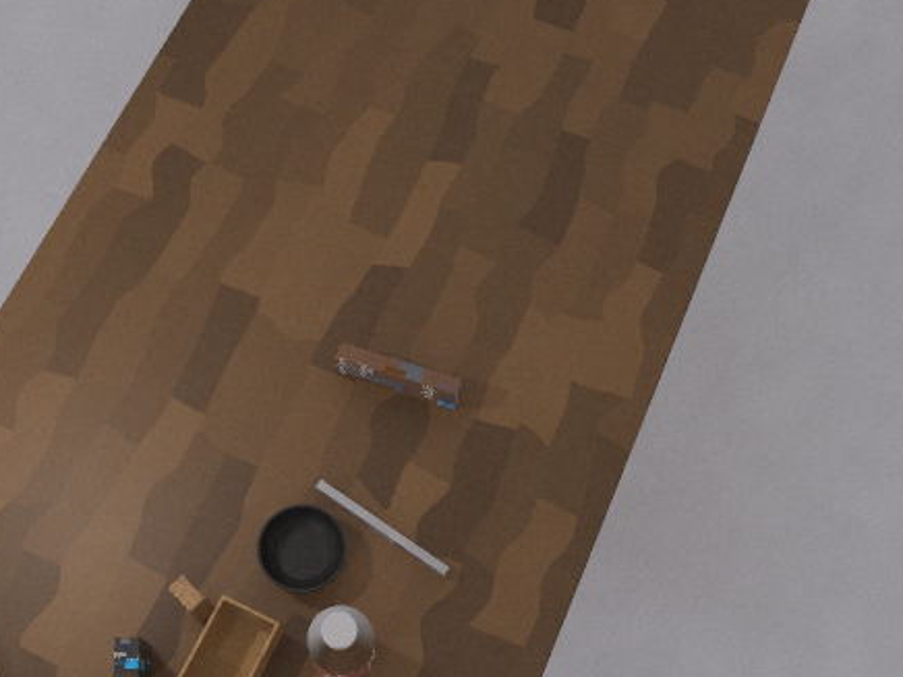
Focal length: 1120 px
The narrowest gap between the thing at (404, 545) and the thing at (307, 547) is 18 millimetres.
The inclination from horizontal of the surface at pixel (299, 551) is 0 deg.
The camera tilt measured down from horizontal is 66 deg.
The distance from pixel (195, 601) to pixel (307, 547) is 136 millimetres.
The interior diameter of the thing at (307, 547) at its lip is 83 millimetres.
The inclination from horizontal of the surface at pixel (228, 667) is 0 deg.
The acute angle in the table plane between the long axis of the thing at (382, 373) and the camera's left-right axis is 17 deg.
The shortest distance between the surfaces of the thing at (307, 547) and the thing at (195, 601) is 60 millimetres.
